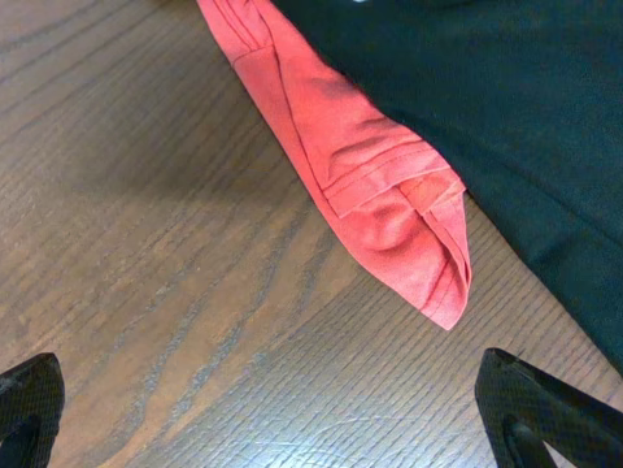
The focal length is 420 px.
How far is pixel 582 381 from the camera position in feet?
0.755

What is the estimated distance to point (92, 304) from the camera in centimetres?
22.6

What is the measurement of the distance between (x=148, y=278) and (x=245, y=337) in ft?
0.210

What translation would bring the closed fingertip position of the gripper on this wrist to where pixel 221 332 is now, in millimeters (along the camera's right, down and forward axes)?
(-39, 19, 132)

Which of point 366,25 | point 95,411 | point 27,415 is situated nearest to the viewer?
point 27,415

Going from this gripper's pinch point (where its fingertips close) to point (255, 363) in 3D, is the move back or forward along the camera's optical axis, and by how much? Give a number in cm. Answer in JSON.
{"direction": "forward", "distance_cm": 13.1}

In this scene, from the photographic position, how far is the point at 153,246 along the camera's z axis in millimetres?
232

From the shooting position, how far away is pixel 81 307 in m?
0.226

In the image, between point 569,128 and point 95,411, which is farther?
point 569,128

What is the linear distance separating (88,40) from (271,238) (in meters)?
0.169

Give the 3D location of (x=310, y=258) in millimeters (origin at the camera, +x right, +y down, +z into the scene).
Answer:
(-1, 13, 234)

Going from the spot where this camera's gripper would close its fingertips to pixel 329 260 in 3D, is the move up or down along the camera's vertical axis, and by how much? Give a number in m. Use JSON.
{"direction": "up", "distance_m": 0.020}

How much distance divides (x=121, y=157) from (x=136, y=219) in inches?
1.51

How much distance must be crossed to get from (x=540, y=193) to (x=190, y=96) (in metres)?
0.202

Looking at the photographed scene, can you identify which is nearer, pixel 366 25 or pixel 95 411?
pixel 95 411

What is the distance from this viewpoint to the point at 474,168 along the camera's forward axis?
0.226m

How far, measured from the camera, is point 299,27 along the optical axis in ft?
0.782

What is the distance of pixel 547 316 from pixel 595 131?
0.334 feet

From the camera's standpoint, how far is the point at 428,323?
23.1 cm

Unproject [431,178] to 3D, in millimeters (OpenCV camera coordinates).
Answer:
(60, -28, 220)

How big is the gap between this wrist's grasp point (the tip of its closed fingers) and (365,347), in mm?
142

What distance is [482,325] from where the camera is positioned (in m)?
0.232

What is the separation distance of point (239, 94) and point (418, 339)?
17.1 cm

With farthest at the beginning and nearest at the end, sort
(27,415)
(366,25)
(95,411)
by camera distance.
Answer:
(366,25), (95,411), (27,415)

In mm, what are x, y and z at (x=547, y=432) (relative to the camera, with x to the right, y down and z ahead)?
(40, 34, 77)

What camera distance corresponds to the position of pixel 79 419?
21.8 cm
